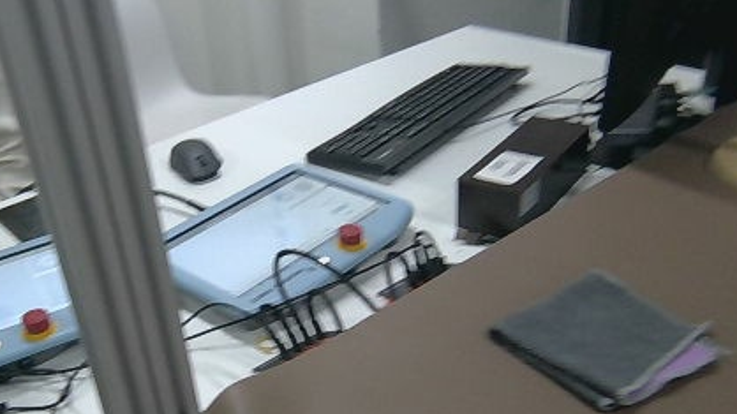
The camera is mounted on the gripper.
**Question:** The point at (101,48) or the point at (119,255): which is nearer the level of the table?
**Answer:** The point at (119,255)

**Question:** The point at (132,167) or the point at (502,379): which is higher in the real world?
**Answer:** The point at (132,167)

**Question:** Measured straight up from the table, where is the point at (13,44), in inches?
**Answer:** 11.8 inches

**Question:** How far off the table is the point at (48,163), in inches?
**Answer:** 9.2 inches

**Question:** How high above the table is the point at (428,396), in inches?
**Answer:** 0.0 inches

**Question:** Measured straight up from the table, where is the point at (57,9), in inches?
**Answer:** 12.2 inches

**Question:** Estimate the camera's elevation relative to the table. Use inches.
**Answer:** 16.2 inches

